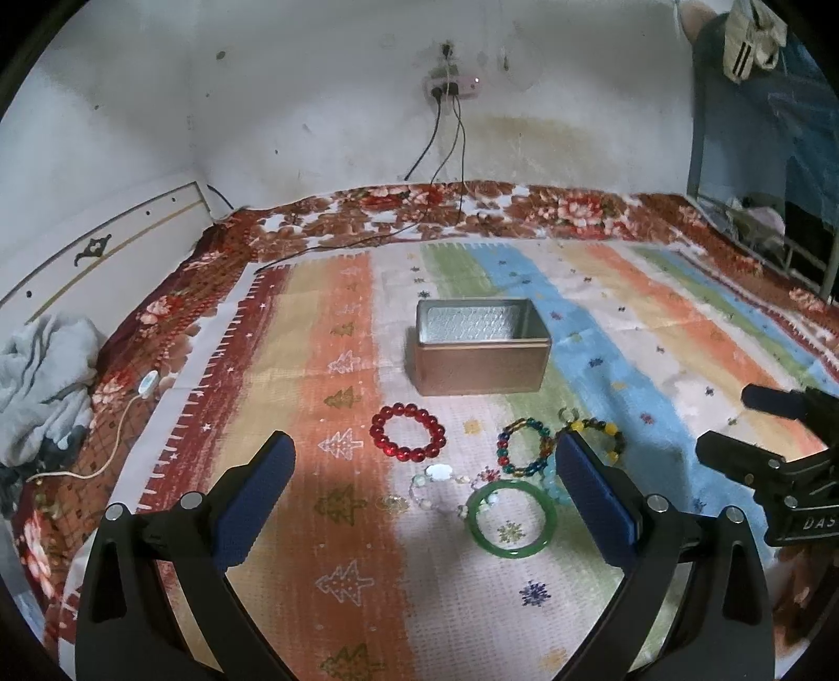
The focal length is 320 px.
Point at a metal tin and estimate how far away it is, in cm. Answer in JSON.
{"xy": [473, 346], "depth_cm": 32.0}
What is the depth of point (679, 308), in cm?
50.9
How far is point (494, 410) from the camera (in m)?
0.334
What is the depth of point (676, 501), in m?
0.206
